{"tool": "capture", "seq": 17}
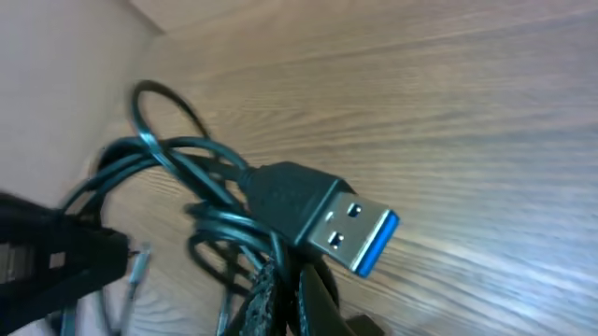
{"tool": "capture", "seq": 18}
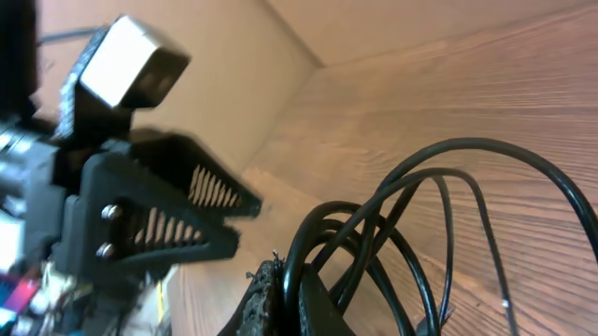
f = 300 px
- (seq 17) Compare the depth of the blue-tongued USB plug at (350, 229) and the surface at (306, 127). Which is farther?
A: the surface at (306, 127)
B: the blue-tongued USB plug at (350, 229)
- A
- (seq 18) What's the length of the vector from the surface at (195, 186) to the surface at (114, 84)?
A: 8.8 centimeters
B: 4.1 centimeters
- A
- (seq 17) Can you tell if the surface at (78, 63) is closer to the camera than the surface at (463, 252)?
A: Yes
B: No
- B
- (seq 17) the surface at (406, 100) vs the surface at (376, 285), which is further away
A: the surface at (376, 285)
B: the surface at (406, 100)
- B
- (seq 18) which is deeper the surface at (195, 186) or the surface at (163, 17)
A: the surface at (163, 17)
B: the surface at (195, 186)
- A
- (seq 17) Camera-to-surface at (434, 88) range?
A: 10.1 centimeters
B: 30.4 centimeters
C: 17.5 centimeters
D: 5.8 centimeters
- B
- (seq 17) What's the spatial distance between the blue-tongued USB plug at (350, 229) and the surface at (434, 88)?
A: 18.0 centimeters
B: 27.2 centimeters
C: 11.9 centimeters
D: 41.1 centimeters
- B
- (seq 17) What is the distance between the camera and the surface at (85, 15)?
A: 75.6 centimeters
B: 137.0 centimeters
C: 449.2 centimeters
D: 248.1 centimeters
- A
